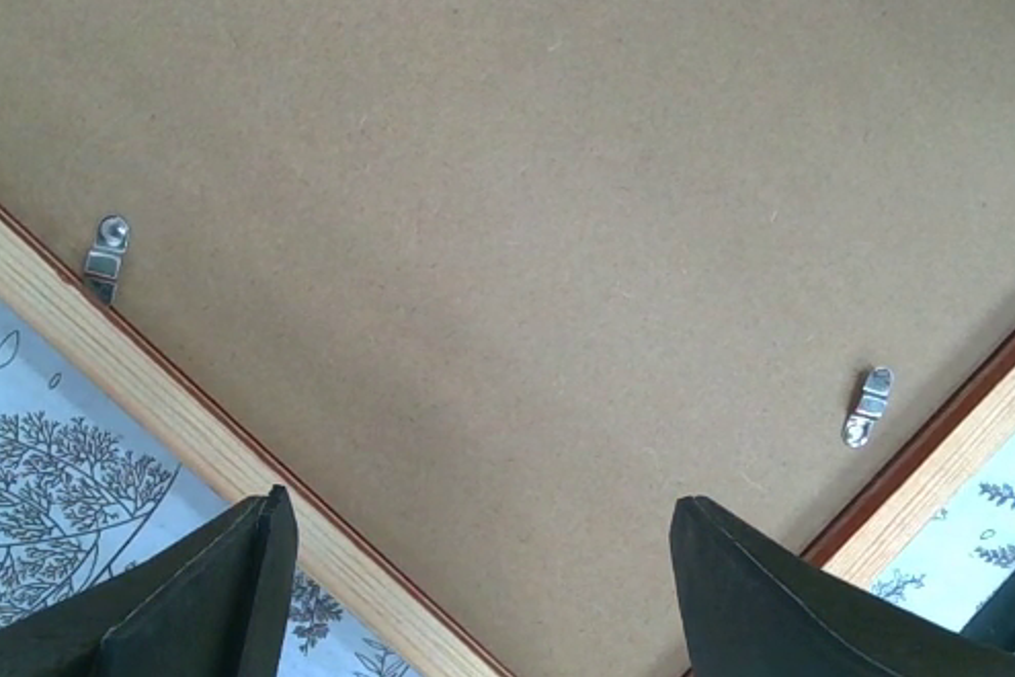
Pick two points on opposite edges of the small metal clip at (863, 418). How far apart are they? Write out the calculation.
Actual size ≈ 2.4 cm
Edge pixels: (852, 447), (885, 367)
Size in the image = √((885 − 852)² + (447 − 367)²) = 87 px
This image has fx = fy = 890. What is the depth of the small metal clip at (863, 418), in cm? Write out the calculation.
Distance = focal length × actual size / size in the image = 890 × 2.4 / 87 = 24.6 cm
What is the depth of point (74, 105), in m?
0.212
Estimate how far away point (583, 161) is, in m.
0.230
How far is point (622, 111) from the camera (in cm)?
23.0
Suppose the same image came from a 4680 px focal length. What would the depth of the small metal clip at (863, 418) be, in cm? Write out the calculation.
Distance = focal length × actual size / size in the image = 4680 × 2.4 / 87 = 129.1 cm
